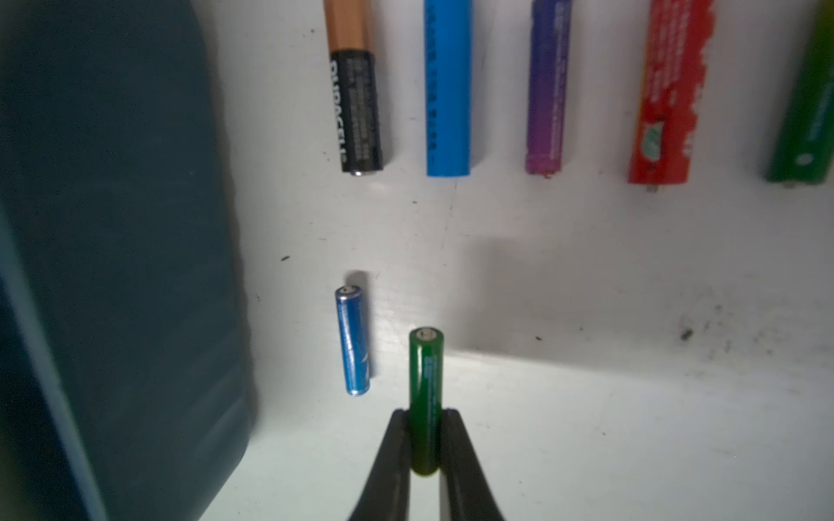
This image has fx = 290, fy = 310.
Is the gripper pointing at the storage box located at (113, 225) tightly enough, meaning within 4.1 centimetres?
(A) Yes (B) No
B
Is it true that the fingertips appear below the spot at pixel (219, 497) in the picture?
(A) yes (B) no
B
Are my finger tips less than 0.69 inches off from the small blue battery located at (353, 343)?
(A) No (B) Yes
A
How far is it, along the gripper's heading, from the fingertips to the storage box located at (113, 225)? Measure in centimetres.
0.8 centimetres
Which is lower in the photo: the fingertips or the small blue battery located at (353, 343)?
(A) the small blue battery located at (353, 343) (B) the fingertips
B
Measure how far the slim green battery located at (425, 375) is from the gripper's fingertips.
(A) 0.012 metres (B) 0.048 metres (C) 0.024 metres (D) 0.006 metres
C
